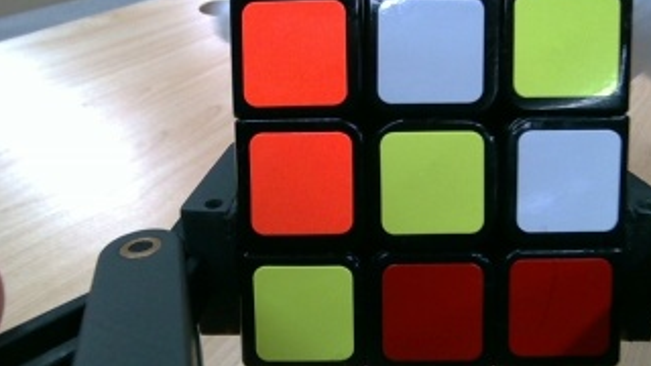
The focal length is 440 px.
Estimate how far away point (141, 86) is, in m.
0.34
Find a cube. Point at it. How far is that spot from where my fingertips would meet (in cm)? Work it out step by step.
Where the fingertips would meet: pixel (401, 164), depth ≈ 11.2 cm
Cube: pixel (432, 171), depth ≈ 6.8 cm
Forward = object depth - fingertip depth = 6.8 - 11.2 = -4.4 cm
Right of the fingertips ≈ 0.1 cm
Down from the fingertips ≈ 0.0 cm
Distance = √(forward² + right² + down²) = √((-4.4)² + 0.1² + 0.0²) = 4.4 cm
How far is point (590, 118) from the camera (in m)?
0.07
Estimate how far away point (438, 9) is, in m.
0.06
